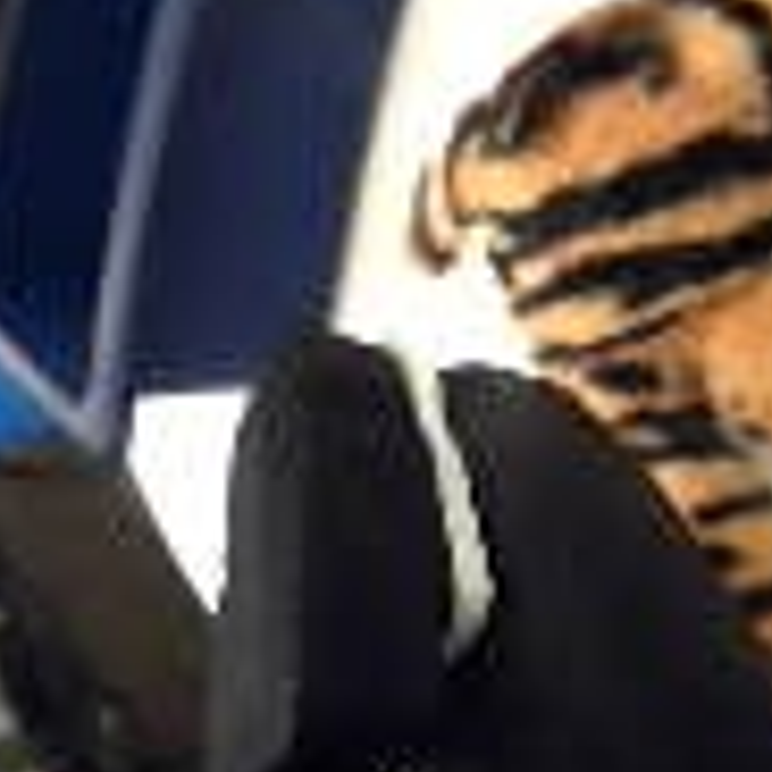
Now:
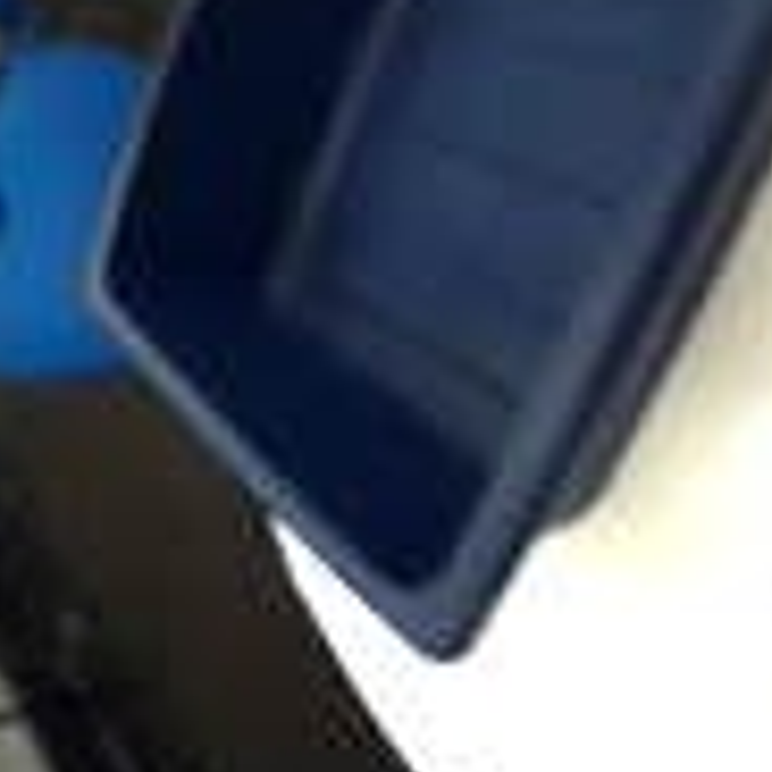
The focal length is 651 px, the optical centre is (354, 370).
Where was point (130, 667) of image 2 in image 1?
[166, 749]
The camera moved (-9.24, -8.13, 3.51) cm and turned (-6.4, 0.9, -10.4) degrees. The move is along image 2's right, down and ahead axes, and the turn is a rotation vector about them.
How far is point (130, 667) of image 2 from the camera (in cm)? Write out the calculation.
Match in image 1: (166, 749)
Lens distortion: too large to triangulate
Depth by eye ≈ 180.9 cm
